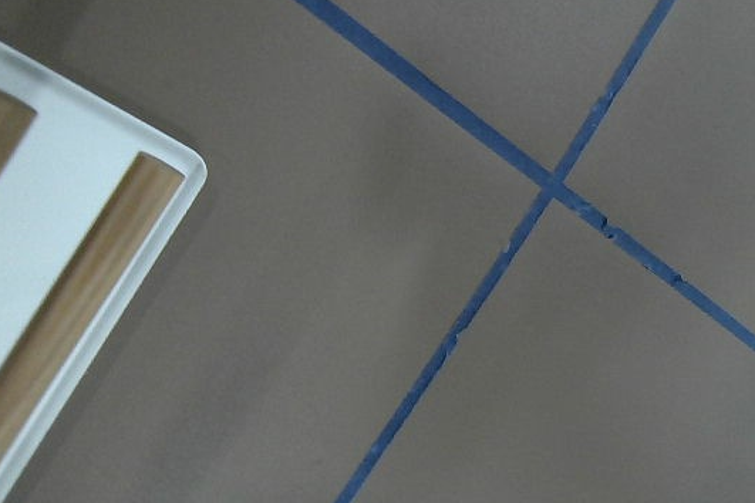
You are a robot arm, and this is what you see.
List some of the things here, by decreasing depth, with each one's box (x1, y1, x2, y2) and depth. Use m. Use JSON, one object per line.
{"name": "blue tape", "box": [603, 225, 681, 287], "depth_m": 0.420}
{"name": "blue tape", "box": [550, 183, 607, 232], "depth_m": 0.403}

